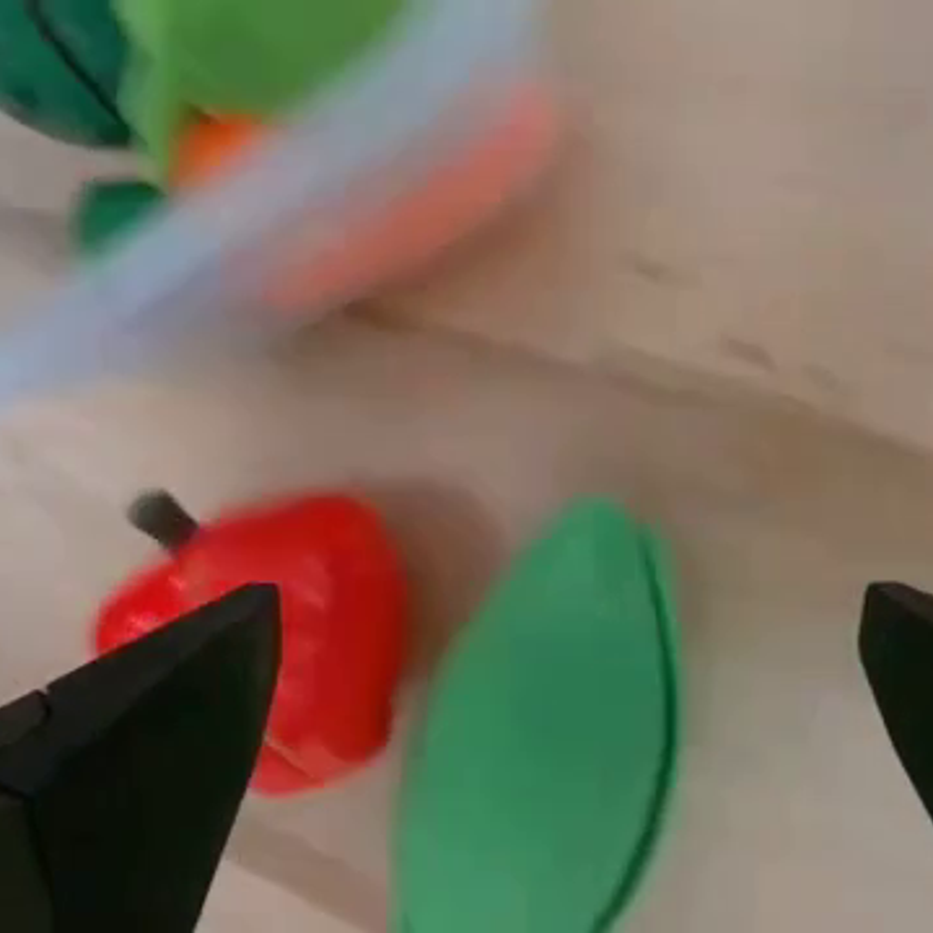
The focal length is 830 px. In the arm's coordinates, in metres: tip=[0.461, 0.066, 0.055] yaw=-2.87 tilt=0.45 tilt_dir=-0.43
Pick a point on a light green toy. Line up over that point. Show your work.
Light green toy: pixel (550, 714)
Going straight down, the gripper lands at: (627, 575)
Offset right in the image: about -0.012 m
Offset up in the image: about -0.023 m
Image right, in the arm's axes = (cos(yaw), sin(yaw)) = (cos(-2.87), sin(-2.87)) = (-0.963, -0.268)
Image up, in the arm's axes = (-sin(yaw), cos(yaw)) = (0.268, -0.963)
Move = offset right * image right + offset up * image up = -0.012 * (-0.963, -0.268) + (-0.023) * (0.268, -0.963) = (0.005, 0.025) m
Target = tip + move = (0.461, 0.066) + (0.005, 0.025) = (0.466, 0.091) m
Distance to move = sqrt(0.005^2 + 0.025^2) = 0.025 m
Lined up already (within 0.02 m)? 0.025 >= 0.02, so no
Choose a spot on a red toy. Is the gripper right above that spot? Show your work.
Red toy: pixel (340, 633)
Going straight down, the gripper lands at: (627, 575)
Offset right in the image: about -0.049 m
Offset up in the image: about -0.013 m
Image right, in the arm's axes = (cos(yaw), sin(yaw)) = (cos(-2.87), sin(-2.87)) = (-0.963, -0.268)
Image up, in the arm's axes = (-sin(yaw), cos(yaw)) = (0.268, -0.963)
Move = offset right * image right + offset up * image up = -0.049 * (-0.963, -0.268) + (-0.013) * (0.268, -0.963) = (0.044, 0.026) m
Target = tip + move = (0.461, 0.066) + (0.044, 0.026) = (0.505, 0.092) m
Distance to move = sqrt(0.044^2 + 0.026^2) = 0.051 m
Lined up (within 0.02 m)? 0.051 >= 0.02, so no
